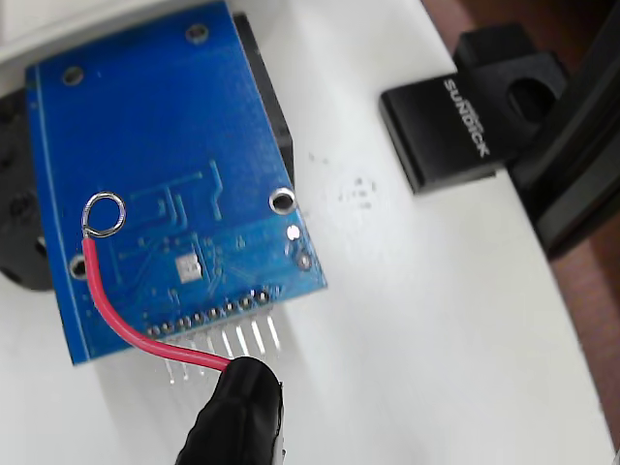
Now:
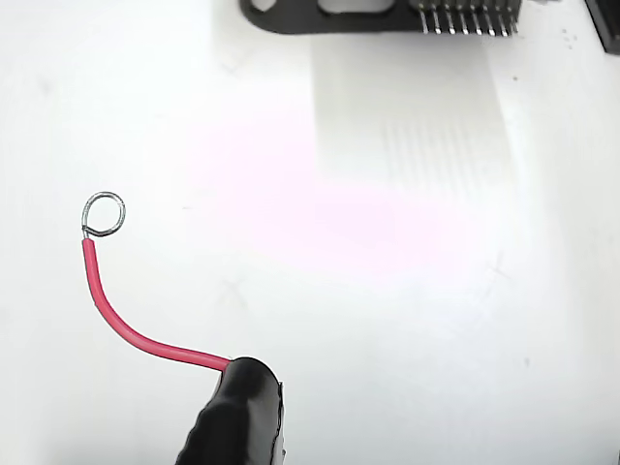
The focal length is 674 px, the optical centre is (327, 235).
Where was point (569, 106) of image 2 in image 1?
[374, 299]
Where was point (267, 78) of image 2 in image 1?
[44, 360]
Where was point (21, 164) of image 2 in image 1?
out of view
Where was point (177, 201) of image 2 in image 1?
out of view
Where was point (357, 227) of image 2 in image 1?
out of view
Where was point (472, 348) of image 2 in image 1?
out of view
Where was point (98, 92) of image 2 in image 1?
out of view
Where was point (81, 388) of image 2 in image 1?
out of view
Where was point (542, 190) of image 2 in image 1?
[355, 425]
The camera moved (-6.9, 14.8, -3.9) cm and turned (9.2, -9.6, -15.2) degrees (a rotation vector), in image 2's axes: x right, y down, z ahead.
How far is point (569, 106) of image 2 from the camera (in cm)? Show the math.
In image 1: (374, 299)
Lens distortion: too large to triangulate
Depth by eye ≈ 31.0 cm
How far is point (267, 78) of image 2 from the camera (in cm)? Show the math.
In image 1: (44, 360)
Lens distortion: too large to triangulate
Depth by eye ≈ 31.9 cm
